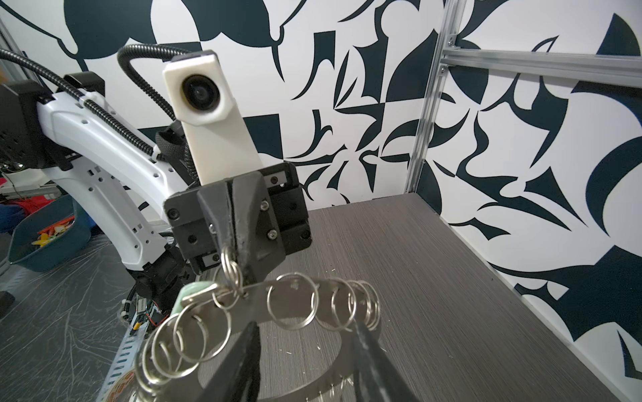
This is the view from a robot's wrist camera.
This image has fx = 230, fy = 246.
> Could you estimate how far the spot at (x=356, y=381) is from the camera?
8.4 centimeters.
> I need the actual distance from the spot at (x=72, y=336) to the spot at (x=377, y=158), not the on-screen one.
90.2 centimeters.
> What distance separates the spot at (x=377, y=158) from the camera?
79.0 centimeters.
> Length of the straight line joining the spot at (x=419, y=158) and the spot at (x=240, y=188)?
79.4 centimeters.
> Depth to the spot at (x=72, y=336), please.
46.5 centimeters.
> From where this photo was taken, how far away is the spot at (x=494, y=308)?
47.1 centimeters.
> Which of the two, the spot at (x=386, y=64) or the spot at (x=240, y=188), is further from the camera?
The spot at (x=386, y=64).
